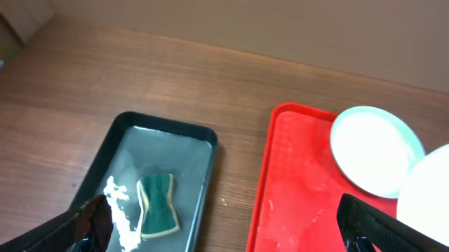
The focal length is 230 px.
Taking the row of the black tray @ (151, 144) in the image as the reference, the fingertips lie below it.
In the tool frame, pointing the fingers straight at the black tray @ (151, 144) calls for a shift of 13.4 centimeters left and 14.1 centimeters down.
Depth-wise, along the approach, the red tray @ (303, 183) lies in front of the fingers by 25.2 centimeters.
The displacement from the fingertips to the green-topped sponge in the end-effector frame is 9.4 centimeters left, 19.6 centimeters down and 16.4 centimeters forward.
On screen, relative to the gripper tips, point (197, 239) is lower.
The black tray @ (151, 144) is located 34.8 centimeters from the end effector's fingertips.
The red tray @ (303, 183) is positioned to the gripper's right.
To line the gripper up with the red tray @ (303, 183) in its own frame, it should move 14.2 centimeters right and 19.9 centimeters down.
